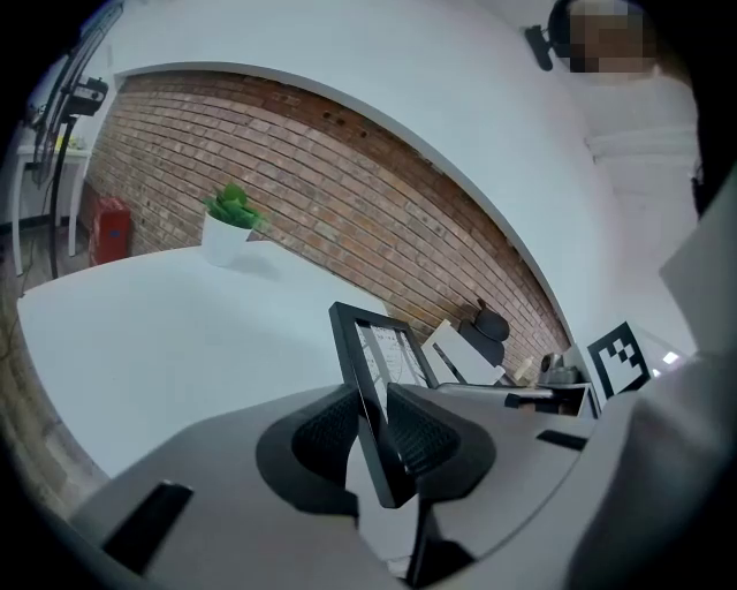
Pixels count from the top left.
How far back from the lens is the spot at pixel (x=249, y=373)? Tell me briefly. The camera sees the spot at pixel (x=249, y=373) at a depth of 171 mm.
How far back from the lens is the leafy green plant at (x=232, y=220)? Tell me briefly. The camera sees the leafy green plant at (x=232, y=220) at a depth of 272 mm.
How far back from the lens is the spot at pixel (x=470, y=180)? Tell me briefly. The camera sees the spot at pixel (x=470, y=180) at a depth of 589 mm.
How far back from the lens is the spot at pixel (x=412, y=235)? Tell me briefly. The camera sees the spot at pixel (x=412, y=235) at a depth of 767 mm.
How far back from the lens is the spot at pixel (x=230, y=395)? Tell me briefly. The camera sees the spot at pixel (x=230, y=395) at a depth of 135 mm.
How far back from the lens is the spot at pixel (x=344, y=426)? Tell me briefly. The camera sees the spot at pixel (x=344, y=426) at a depth of 90 mm.
